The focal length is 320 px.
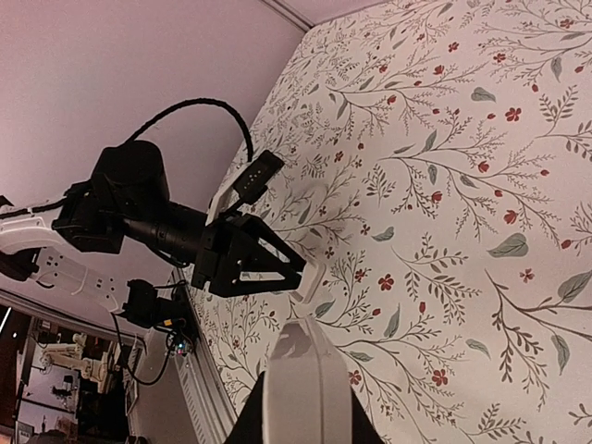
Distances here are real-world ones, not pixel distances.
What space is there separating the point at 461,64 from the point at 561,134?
0.157 meters

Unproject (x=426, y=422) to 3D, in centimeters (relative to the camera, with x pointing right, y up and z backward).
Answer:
(10.2, -15.8, -20.0)

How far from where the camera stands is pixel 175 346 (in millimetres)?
577

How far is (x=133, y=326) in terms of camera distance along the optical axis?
0.812 metres

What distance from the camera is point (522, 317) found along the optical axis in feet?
0.583

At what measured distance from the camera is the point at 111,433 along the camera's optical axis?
263.8cm

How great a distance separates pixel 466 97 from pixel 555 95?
0.322 ft

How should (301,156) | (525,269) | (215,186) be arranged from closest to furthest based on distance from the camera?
(525,269), (301,156), (215,186)

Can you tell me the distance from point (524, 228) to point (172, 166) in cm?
73.3

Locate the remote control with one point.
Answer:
(304, 379)

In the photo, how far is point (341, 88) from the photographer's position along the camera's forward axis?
18.85 inches

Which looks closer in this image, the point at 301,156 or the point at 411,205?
the point at 411,205

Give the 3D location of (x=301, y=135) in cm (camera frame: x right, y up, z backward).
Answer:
(0.6, 14.6, -52.7)

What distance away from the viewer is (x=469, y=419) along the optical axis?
17.6 cm

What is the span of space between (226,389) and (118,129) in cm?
60.8

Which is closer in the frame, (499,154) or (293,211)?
(499,154)

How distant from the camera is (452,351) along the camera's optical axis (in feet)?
0.691

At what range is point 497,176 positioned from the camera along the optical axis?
231 millimetres
